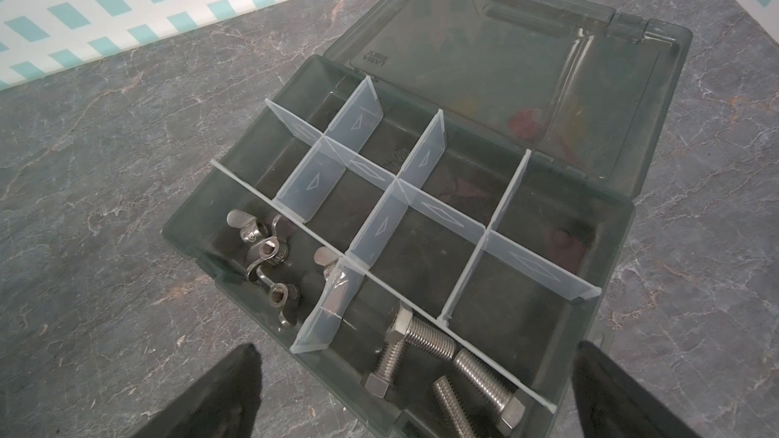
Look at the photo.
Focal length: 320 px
Operator: To get the box lid closer to the gripper, should someone slide it left or right in the camera image? Answer in JSON.
Robot: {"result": "left"}
Operator: If the gripper pushed the box lid sideways away from itself, which way would the box lid slide, left or right, from the camera's view? Answer in JSON.
Robot: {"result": "right"}
Operator: To move the containers at pixel x=182, y=230 off the picture by the shortest route, should it be slid left or right? Answer in JSON.
Robot: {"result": "left"}
Operator: If you counted objects on each side of the photo's vertical midline, which side's count, left or right, would include the containers at pixel x=182, y=230? Answer in JSON.
Robot: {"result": "left"}
